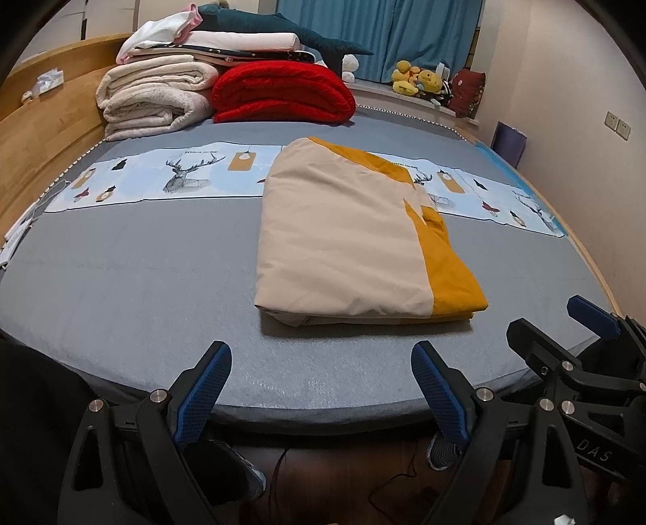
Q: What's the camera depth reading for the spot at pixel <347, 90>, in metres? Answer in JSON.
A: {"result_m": 0.763}
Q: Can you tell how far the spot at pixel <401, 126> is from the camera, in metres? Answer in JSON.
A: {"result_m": 1.008}
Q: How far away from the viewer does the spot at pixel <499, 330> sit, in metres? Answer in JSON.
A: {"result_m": 0.347}
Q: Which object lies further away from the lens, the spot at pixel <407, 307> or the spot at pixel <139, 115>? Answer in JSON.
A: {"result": "spot at pixel <139, 115>"}
